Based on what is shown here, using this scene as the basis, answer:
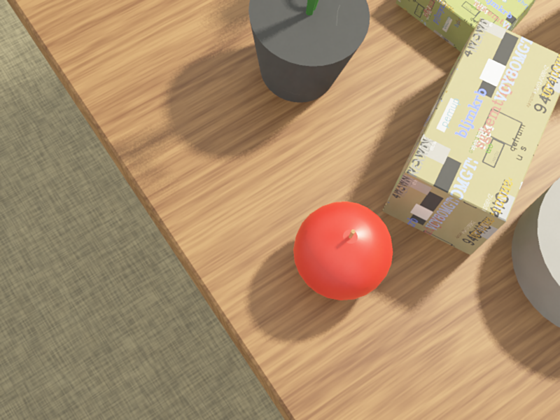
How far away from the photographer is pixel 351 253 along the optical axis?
1.633 ft

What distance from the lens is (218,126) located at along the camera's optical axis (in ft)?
1.918

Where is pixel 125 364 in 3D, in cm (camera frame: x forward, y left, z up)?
(115.7, 22.3, -22.3)

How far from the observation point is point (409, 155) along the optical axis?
1.914 feet

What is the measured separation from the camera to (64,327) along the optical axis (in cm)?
116.8

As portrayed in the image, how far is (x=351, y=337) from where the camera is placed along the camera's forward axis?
0.539 metres

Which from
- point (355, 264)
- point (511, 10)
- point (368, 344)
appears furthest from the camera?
point (511, 10)

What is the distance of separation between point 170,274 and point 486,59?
76.2cm

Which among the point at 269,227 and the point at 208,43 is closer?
the point at 269,227

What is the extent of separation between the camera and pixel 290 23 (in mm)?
534

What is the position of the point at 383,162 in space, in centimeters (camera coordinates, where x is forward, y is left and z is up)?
(58.6, -7.6, 3.5)

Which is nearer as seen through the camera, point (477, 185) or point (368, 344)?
point (477, 185)

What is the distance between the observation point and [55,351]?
3.789 ft

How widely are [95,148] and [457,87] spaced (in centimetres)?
84.6

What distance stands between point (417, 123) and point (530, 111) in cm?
9.5

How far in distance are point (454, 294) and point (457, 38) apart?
0.653 ft

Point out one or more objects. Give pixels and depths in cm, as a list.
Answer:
- box (478, 138): 51.7 cm

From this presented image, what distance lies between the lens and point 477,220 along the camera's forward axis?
51.6 centimetres
